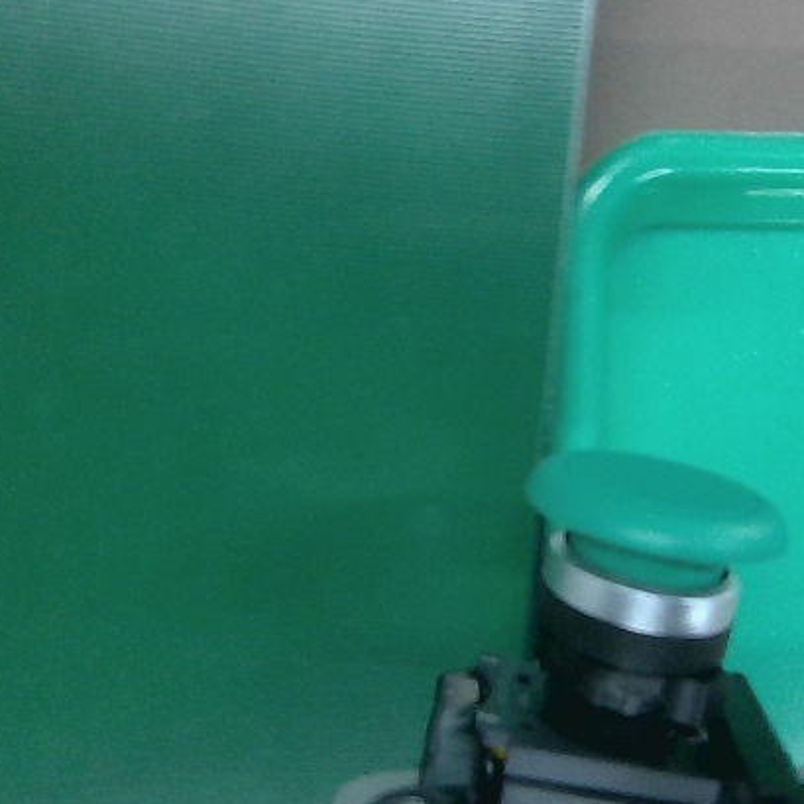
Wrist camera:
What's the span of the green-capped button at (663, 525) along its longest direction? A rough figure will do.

About 4 centimetres

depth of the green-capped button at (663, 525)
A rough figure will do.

About 15 centimetres

